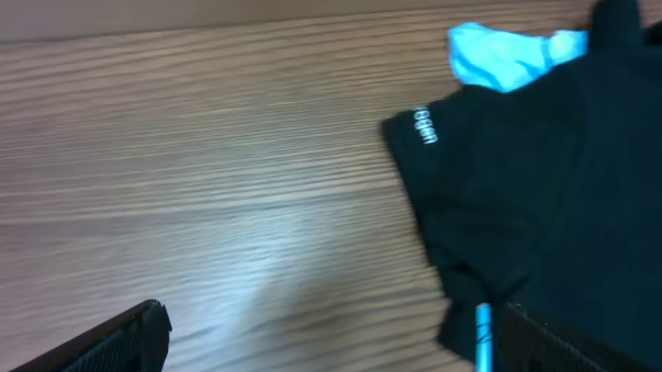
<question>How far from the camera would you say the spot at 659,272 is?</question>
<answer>Somewhere near 0.256 m.</answer>
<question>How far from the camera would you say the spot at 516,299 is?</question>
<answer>Somewhere near 0.250 m.</answer>
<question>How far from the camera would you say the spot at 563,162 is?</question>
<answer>Somewhere near 0.259 m.</answer>
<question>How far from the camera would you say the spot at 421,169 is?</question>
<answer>Somewhere near 0.282 m.</answer>
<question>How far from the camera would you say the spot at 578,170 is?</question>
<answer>Somewhere near 0.259 m.</answer>
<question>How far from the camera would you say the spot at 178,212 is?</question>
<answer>Somewhere near 0.279 m.</answer>
